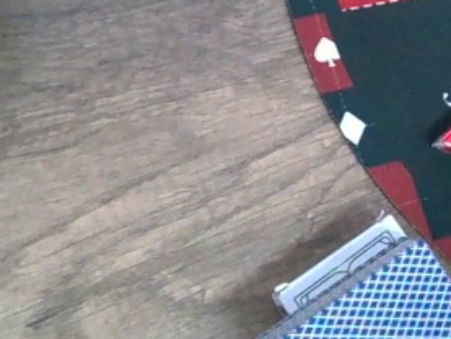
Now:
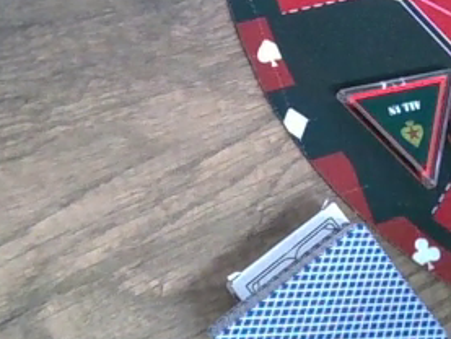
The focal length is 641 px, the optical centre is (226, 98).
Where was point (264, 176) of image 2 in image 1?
[316, 182]
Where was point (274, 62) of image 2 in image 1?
[332, 62]
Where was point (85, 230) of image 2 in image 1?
[126, 229]
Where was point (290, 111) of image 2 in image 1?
[347, 115]
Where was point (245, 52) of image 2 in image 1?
[301, 50]
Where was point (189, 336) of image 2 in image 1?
out of view
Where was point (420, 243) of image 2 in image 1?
out of view
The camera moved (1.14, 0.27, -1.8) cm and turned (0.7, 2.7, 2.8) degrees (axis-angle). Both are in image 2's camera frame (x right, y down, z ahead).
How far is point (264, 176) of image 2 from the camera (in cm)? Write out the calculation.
In image 1: (316, 182)
Lens distortion: small
Corrected for the turn = (316, 182) rotated by (-0.7, -2.7, -2.8) degrees = (290, 186)
Parallax in x = 290 − 264 = 26 px
Pixels from centre = 290 − 226 = 64 px
Depth = (focal length × move right − pixels from centre × move ahead) ÷ parallax = (641 × 1.14 − 64 × (-1.8)) ÷ 26 = (730.74 − (-115.2)) ÷ 26 = 845.94 ÷ 26 = 32.5 cm
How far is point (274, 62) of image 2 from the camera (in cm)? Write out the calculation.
In image 1: (332, 62)
Lens distortion: small
Corrected for the turn = (332, 62) rotated by (-0.7, -2.7, -2.8) degrees = (299, 66)
Parallax in x = 299 − 274 = 25 px
Pixels from centre = 299 − 226 = 73 px
Depth = (focal length × move right − pixels from centre × move ahead) ÷ parallax = (641 × 1.14 − 73 × (-1.8)) ÷ 25 = (730.74 − (-131.4)) ÷ 25 = 862.14 ÷ 25 = 34.5 cm
